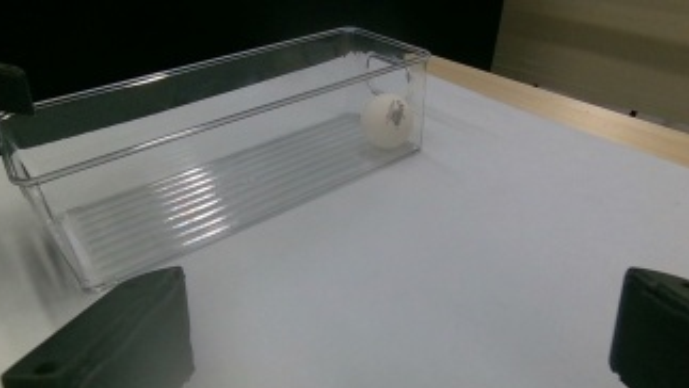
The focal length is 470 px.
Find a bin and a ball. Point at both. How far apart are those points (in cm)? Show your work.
Bin: pixel (171, 160), depth ≈ 24.0 cm
Ball: pixel (387, 120), depth ≈ 32.0 cm
Gap across the image ≈ 12.5 cm
Depth gap = 32.0 − 24.0 = 8.0 cm
Straight-line distance = √(gap across the image² + depth gap²) = √(12.5² + 8.0²) = 14.8 cm
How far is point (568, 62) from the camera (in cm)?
146.0
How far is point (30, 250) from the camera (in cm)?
28.8
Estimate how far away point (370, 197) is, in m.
0.32
